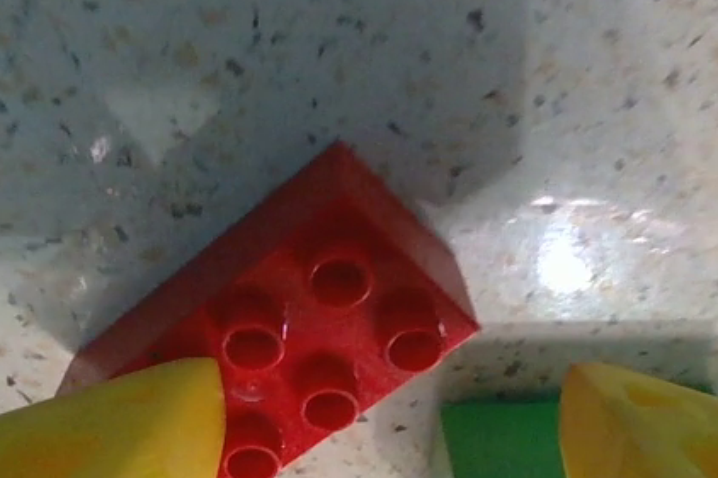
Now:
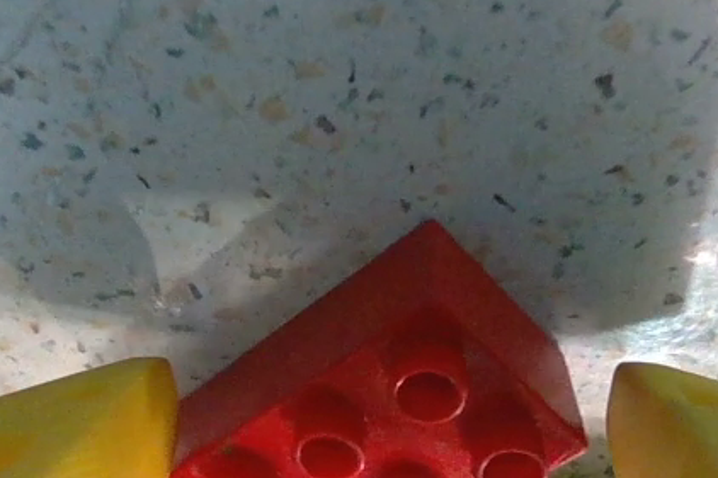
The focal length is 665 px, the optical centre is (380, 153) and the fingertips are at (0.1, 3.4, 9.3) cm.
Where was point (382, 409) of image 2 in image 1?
[299, 301]
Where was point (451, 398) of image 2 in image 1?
[360, 284]
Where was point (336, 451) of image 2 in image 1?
[258, 344]
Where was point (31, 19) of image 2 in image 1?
out of view
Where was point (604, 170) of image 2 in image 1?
[482, 96]
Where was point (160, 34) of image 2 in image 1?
out of view
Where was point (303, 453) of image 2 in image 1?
[228, 346]
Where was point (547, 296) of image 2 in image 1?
[441, 211]
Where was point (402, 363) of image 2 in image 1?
[315, 255]
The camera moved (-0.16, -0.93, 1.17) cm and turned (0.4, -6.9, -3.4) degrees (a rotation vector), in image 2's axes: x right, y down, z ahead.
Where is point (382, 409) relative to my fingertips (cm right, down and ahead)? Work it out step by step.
In image 1: (299, 301)
Lens distortion: small
Corrected for the turn = (299, 301) rotated by (-0.4, 6.9, 3.4) degrees = (371, 302)
Parallax in y = 302 - 409 = -107 px
Pixels from centre = 302 - 153 = 149 px
Depth = (focal length · move down - pixels from centre · move ahead) / parallax = (665 · (-0.93) - 149 · 1.17) / (-107) = (-618.45 - 174.33) / (-107) = -792.78 / (-107) = 7.4 cm
Right of the camera = (x - centre x) · depth / focal length = (382 - 380) · 7.4 / 665 = 0.0 cm
Down from the camera = (y - centre y) · depth / focal length = (409 - 153) · 7.4 / 665 = 2.8 cm
From the fingertips = (right, down, depth) - fingertips = (0.0, 2.8, 7.4) - (0.1, 3.4, 9.3) = (-0.1, -0.6, -1.9) cm
Would closing now pinch that exact spot? maybe
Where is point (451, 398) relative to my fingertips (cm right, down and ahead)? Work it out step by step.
In image 1: (360, 284)
Lens distortion: small
Corrected for the turn = (360, 284) rotated by (-0.4, 6.9, 3.4) degrees = (432, 290)
Parallax in y = 290 - 398 = -108 px
Pixels from centre = 290 - 153 = 137 px
Depth = (focal length · move down - pixels from centre · move ahead) / parallax = (665 · (-0.93) - 137 · 1.17) / (-108) = (-618.45 - 160.29) / (-108) = -778.74 / (-108) = 7.2 cm
Right of the camera = (x - centre x) · depth / focal length = (451 - 380) · 7.2 / 665 = 0.8 cm
Down from the camera = (y - centre y) · depth / focal length = (398 - 153) · 7.2 / 665 = 2.7 cm
From the fingertips = (right, down, depth) - fingertips = (0.8, 2.7, 7.2) - (0.1, 3.4, 9.3) = (0.7, -0.7, -2.1) cm
Would closing now pinch that exact spot? maybe
